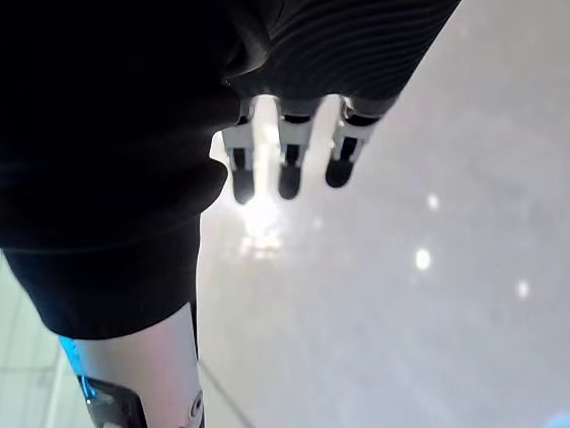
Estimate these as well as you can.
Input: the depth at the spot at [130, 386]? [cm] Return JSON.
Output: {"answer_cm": 6.9}
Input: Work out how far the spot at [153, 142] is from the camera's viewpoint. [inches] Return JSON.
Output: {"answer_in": 2.0}
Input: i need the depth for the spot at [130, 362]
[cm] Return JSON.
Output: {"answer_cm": 6.6}
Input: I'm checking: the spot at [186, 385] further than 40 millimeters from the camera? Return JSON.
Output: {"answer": true}
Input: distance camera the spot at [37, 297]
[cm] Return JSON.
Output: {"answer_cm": 5.8}
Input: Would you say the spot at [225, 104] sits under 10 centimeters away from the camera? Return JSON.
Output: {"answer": true}
